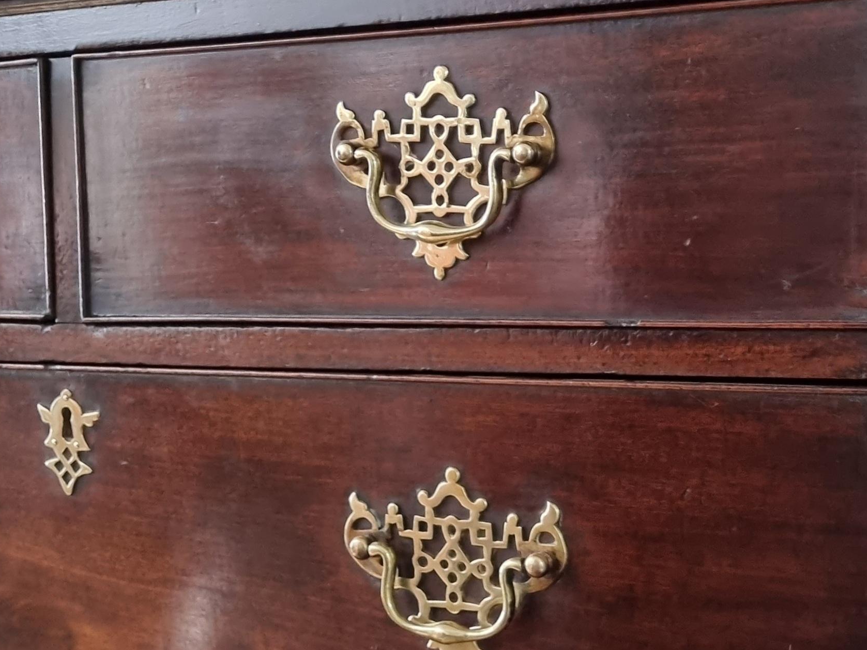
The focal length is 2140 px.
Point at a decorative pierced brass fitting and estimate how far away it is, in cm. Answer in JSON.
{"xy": [441, 167], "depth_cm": 109.1}
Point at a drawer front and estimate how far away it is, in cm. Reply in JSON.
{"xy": [583, 240], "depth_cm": 106.2}
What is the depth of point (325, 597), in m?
1.147
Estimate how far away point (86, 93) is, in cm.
119.7
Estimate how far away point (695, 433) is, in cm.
104.5
